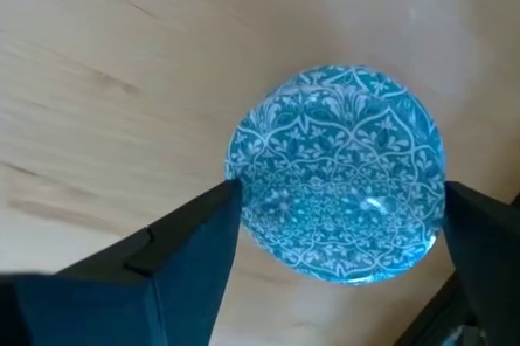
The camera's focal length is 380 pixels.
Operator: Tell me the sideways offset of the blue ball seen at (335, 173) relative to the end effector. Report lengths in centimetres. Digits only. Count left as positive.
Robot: +0.4
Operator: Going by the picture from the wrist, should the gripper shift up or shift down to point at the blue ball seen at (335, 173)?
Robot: up
